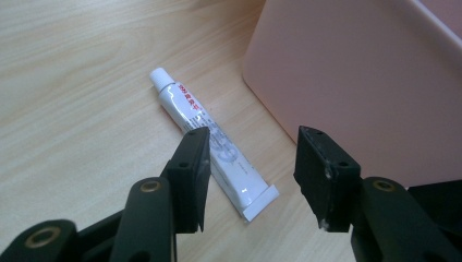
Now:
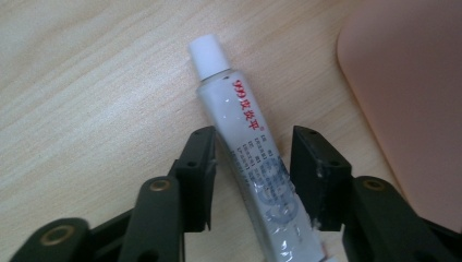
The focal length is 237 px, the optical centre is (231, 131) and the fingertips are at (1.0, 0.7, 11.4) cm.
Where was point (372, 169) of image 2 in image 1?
[279, 140]
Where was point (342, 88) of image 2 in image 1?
[250, 95]
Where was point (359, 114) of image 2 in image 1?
[263, 109]
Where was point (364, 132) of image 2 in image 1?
[269, 119]
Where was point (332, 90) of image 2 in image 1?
[244, 97]
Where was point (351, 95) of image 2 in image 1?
[256, 99]
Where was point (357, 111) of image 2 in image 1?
[262, 108]
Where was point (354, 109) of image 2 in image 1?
[260, 107]
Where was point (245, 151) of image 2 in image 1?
[194, 121]
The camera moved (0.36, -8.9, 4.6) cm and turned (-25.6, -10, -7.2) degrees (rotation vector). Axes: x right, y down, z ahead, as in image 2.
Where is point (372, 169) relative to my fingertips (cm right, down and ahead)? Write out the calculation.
Match in image 1: (279, 140)
Lens distortion: small
Without the rotation = (279, 140) rotated by (25.6, 10, 7.2) degrees = (337, 36)
Parallax in y = 36 - 169 = -133 px
Pixels from centre = 36 - 131 = -95 px
Depth = (focal length * move down - pixels from centre * move ahead) / parallax = (237 * (-8.9) - (-95) * 4.6) / (-133) = (-2109.3 - (-437)) / (-133) = -1672.3 / (-133) = 12.6 cm
Right of the camera = (x - centre x) * depth / focal length = (372 - 231) * 12.6 / 237 = 7.5 cm
Down from the camera = (y - centre y) * depth / focal length = (169 - 131) * 12.6 / 237 = 2.0 cm
From the fingertips = (right, down, depth) - fingertips = (7.5, 2.0, 12.6) - (1.0, 0.7, 11.4) = (6.5, 1.3, 1.2) cm
Between the fingers? no
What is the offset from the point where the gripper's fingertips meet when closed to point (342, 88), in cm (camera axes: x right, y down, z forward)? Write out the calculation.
Match in image 1: (250, 95)
Lens distortion: small
Without the rotation = (250, 95) rotated by (25.6, 10, 7.2) degrees = (315, -27)
Parallax in y = -27 - 88 = -115 px
Pixels from centre = -27 - 131 = -158 px
Depth = (focal length * move down - pixels from centre * move ahead) / parallax = (237 * (-8.9) - (-158) * 4.6) / (-115) = (-2109.3 - (-726.8)) / (-115) = -1382.5 / (-115) = 12.0 cm
Right of the camera = (x - centre x) * depth / focal length = (342 - 231) * 12.0 / 237 = 5.6 cm
Down from the camera = (y - centre y) * depth / focal length = (88 - 131) * 12.0 / 237 = -2.2 cm
From the fingertips = (right, down, depth) - fingertips = (5.6, -2.2, 12.0) - (1.0, 0.7, 11.4) = (4.6, -2.9, 0.6) cm
Between the fingers? no
